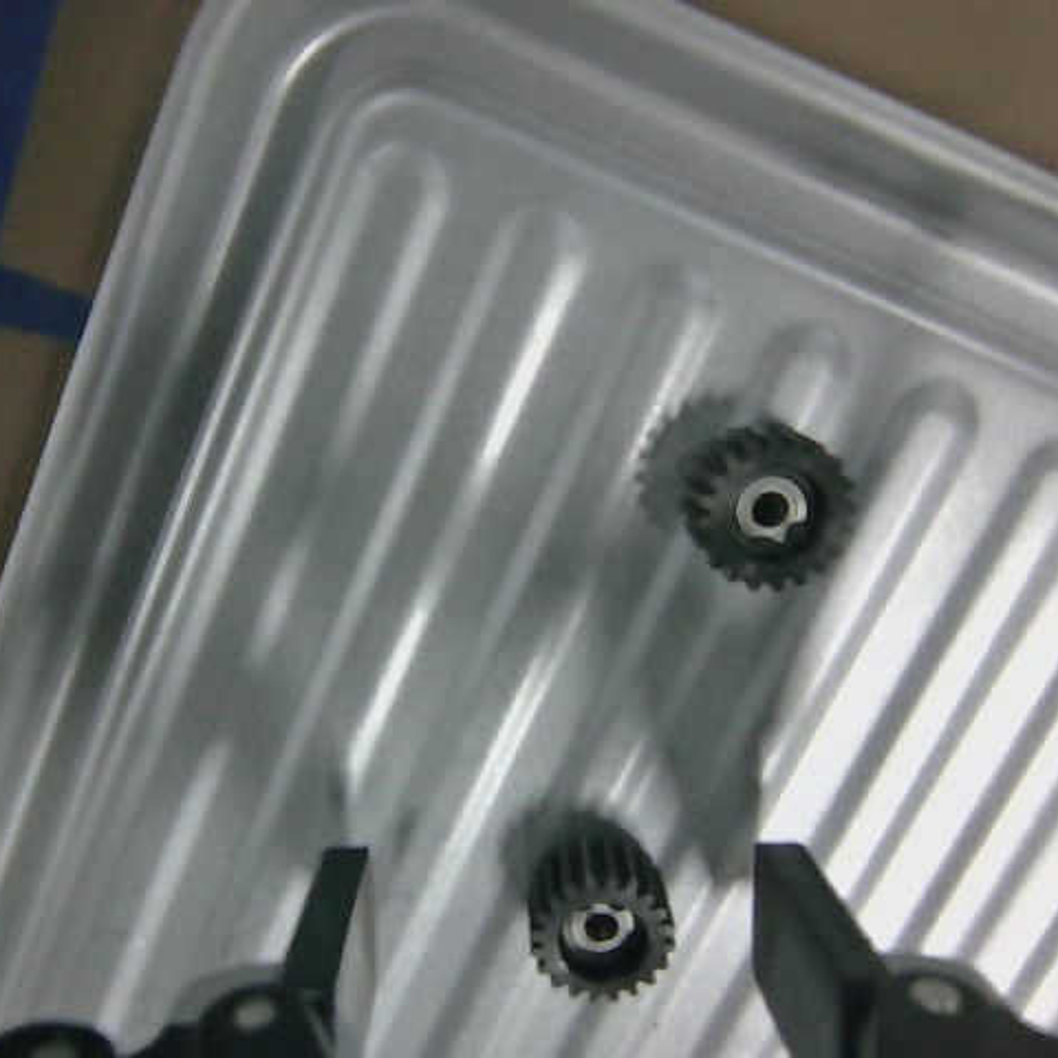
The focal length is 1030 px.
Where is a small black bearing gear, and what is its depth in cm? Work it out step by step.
Position in the image: (600, 913)
Opposite edges: (532, 934), (666, 898)
Apparent size = sqrt((666 - 532)^2 + (934 - 898)^2) = 139 px
Physical size ≈ 2.0 cm
Distance from the camera = focal length * physical size / apparent size = 1030 * 2.0 / 139 = 14.8 cm
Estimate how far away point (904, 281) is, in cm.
13.9
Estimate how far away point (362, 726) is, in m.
0.154
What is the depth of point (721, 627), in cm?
15.0
